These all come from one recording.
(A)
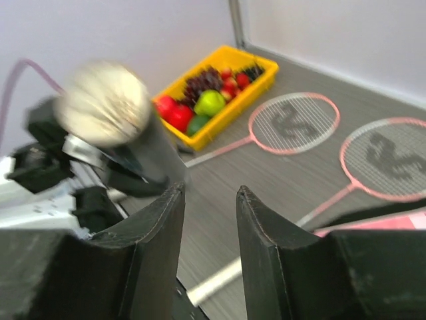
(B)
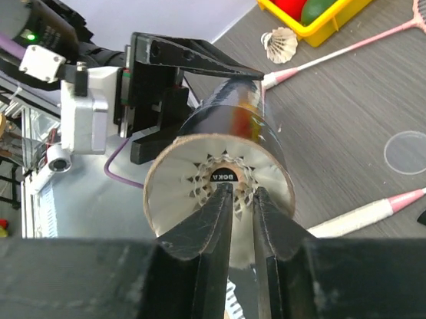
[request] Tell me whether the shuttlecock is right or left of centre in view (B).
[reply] Right
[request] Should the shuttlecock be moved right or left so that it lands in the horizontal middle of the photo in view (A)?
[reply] Right
